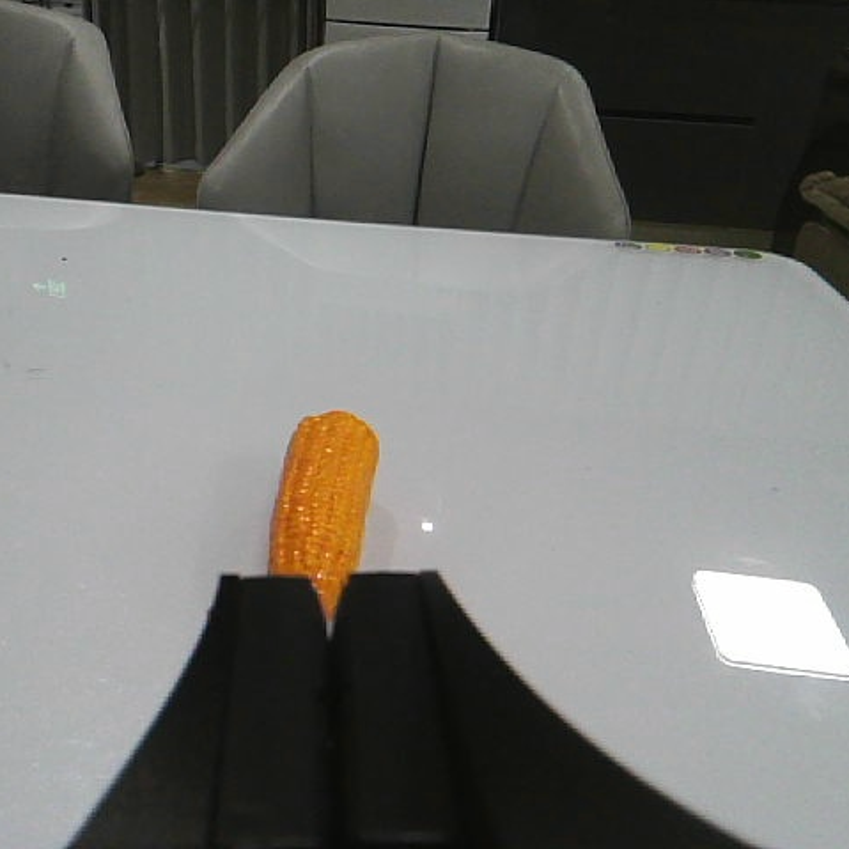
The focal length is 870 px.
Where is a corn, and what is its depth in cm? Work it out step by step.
Position in the image: (323, 493)
Opposite edges: (275, 503), (365, 521)
Span in pixels = √((365 - 275)² + (521 - 503)²) = 92 px
Physical span ≈ 4.1 cm
Distance = focal length · physical span / span in pixels = 870 · 4.1 / 92 = 38.8 cm
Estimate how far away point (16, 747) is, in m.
0.308
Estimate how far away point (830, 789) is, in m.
0.309
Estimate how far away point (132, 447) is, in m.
0.483
